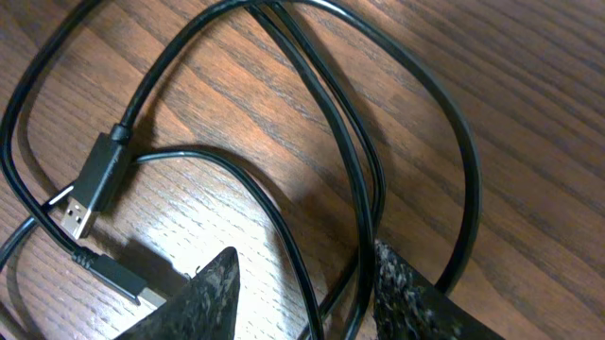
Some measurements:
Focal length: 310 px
the plug at (97,183) sideways correction	Left 7.8 cm.
TCP to the plug at (97,183) along tool axis	3.2 cm.
